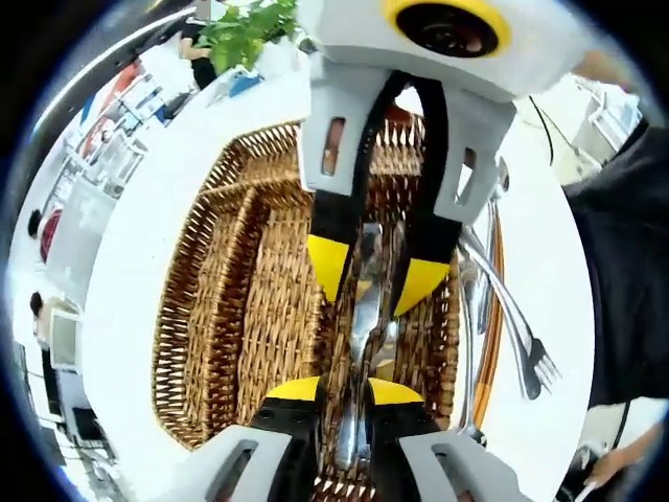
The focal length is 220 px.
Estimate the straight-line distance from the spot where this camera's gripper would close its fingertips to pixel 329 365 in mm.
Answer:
40

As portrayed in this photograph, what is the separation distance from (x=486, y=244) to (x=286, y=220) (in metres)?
0.195

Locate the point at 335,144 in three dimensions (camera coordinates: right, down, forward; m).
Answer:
(-0.005, -0.054, 0.085)

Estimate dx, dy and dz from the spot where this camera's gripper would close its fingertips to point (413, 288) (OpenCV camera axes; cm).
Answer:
(3.8, -4.0, -1.0)

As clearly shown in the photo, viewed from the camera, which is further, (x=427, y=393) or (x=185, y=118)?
(x=185, y=118)

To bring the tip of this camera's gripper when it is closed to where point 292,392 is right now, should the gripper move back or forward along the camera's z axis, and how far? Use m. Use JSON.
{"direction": "back", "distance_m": 0.044}

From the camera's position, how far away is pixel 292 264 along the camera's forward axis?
0.639 ft

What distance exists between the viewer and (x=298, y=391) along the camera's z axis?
8.2cm

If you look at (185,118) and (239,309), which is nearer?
(239,309)

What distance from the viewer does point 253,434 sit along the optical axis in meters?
0.047

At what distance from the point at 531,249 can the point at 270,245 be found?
26.2 centimetres

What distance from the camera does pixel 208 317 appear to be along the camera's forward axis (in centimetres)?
19.2

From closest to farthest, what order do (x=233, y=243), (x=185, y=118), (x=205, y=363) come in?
1. (x=205, y=363)
2. (x=233, y=243)
3. (x=185, y=118)

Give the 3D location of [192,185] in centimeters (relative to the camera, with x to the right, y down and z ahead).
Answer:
(-26.5, -14.4, 29.4)

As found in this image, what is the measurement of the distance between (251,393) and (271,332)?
0.061m

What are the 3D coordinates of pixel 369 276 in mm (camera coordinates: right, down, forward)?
(18, 6, 176)

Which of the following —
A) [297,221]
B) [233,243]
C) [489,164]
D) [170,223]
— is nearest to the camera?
[489,164]

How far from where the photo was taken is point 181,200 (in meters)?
0.288

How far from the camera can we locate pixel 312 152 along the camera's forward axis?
8.5cm

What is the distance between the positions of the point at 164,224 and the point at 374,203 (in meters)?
0.350

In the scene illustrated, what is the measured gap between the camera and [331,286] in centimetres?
12.4

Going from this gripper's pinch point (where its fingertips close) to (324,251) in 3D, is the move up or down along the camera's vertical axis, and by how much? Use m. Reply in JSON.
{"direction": "up", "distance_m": 0.059}

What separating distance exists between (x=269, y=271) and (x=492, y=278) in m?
0.202

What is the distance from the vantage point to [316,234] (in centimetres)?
10.6

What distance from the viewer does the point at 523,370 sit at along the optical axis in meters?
0.130

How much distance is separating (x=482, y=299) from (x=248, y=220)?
216 millimetres
